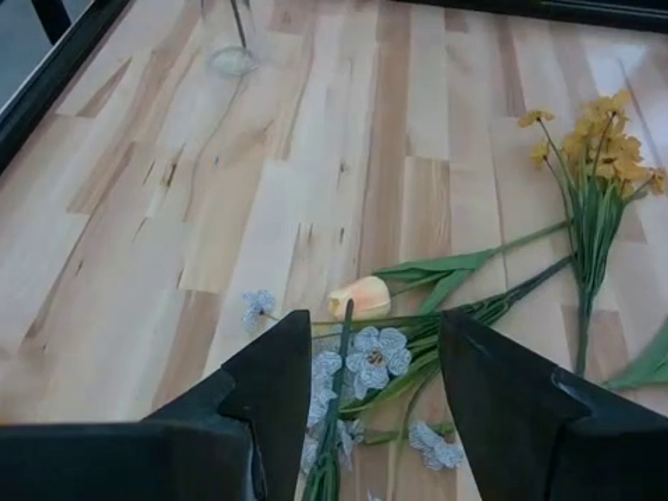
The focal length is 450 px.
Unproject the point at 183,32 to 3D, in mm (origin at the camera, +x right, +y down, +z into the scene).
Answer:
(-183, -264, 545)

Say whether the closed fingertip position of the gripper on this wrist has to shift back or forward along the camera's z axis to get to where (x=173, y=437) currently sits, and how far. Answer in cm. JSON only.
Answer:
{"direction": "back", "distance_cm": 7.4}

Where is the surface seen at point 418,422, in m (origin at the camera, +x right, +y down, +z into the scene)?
(0.056, 0.115, 0.299)

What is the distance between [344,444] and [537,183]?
31.0 cm

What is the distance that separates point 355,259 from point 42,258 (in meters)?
0.252

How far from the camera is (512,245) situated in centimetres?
39.0

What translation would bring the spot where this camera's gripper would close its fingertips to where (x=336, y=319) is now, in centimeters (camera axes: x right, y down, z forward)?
(-0.9, 3.1, 22.7)

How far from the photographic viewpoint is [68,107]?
1.501 feet

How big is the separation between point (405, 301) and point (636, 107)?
0.389m

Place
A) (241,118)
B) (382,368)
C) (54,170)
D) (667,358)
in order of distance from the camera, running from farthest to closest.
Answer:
(241,118)
(54,170)
(667,358)
(382,368)

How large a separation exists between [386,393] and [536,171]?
27.9 centimetres

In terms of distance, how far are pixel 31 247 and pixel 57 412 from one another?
14.5cm

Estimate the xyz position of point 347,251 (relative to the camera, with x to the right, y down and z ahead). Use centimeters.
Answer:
(1.1, 0.1, 37.9)

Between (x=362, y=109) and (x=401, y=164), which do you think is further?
(x=362, y=109)

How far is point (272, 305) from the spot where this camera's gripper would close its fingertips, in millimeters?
244

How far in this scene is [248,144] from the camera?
0.444m

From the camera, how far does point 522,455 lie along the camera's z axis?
0.221 ft

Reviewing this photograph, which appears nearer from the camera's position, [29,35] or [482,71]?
[482,71]

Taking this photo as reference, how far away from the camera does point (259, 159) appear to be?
43.3 centimetres

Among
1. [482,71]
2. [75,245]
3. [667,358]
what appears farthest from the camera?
[482,71]

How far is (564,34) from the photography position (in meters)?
0.594

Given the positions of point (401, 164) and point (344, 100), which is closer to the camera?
point (401, 164)

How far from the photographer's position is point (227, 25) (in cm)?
55.7

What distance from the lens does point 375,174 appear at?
0.430 meters

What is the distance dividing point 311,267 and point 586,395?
308 mm

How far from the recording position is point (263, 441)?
6.2 cm

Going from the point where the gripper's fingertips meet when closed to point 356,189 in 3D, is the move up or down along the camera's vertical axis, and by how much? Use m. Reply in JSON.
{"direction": "up", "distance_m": 0.076}
